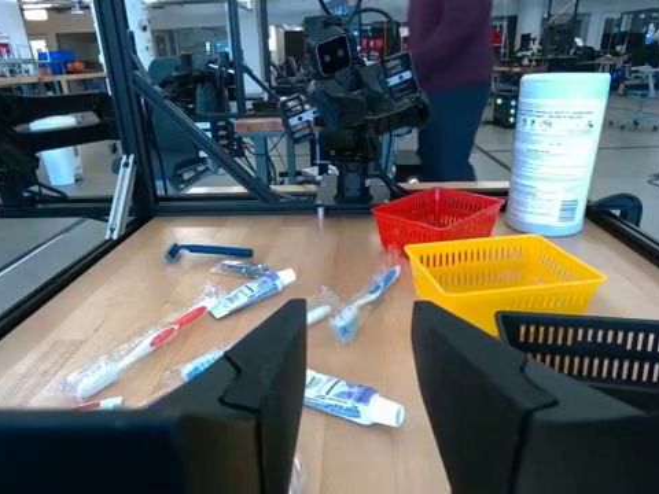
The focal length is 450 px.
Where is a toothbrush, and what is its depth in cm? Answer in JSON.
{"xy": [99, 379], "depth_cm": 36.1}
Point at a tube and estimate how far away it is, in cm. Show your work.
Position in the image: (349, 400)
Opposite edges: (348, 419), (357, 386)
Size in pixels = √((357 − 348)² + (419 − 386)²) = 34 px
Actual size ≈ 2.4 cm
Distance = focal length × actual size / size in pixels = 450 × 2.4 / 34 = 31.8 cm
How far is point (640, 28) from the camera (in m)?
4.07
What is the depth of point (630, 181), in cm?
338.2
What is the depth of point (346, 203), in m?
0.74
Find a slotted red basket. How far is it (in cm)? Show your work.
Position in the image: (438, 214)
Opposite edges: (378, 230), (501, 203)
Size in pixels = √((501 − 378)² + (230 − 203)²) = 126 px
Actual size ≈ 16.9 cm
Distance = focal length × actual size / size in pixels = 450 × 16.9 / 126 = 60.4 cm
